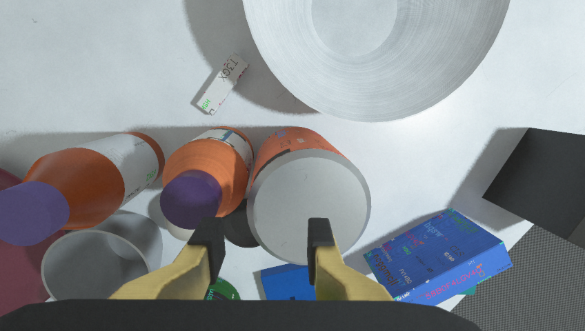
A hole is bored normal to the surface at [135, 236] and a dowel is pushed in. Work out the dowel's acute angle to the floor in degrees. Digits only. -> 6
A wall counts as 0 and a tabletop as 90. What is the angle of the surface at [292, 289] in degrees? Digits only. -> 90
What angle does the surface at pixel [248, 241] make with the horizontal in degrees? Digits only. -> 43
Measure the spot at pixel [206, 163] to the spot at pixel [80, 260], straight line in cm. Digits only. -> 18
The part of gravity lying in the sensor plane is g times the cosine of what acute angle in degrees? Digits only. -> 75
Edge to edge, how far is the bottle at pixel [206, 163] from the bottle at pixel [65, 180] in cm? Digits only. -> 3
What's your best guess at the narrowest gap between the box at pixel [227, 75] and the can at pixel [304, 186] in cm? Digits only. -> 5
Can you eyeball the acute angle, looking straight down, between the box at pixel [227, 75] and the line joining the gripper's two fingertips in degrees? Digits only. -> 52
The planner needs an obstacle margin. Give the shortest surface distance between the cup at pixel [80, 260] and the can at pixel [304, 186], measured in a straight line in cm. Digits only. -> 9
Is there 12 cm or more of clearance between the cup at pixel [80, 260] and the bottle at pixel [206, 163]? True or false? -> False
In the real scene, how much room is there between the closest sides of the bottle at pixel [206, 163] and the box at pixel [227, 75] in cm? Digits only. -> 1
